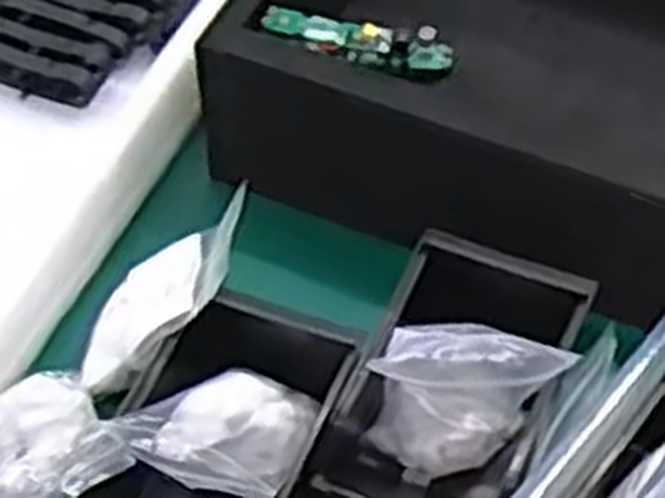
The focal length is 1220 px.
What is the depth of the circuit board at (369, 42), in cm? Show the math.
Opposite edges: (260, 27), (455, 53)
True size ≈ 12.3 cm
Size in the image = √((455 - 260)² + (53 - 27)²) = 197 px
Distance = focal length · true size / size in the image = 1220 · 12.3 / 197 = 76.2 cm
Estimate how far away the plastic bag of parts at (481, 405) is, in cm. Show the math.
Opposite edges: (370, 361), (575, 361)
True size ≈ 11.2 cm
Size in the image = 575 - 370 = 205 px
Distance = focal length · true size / size in the image = 1220 · 11.2 / 205 = 66.7 cm
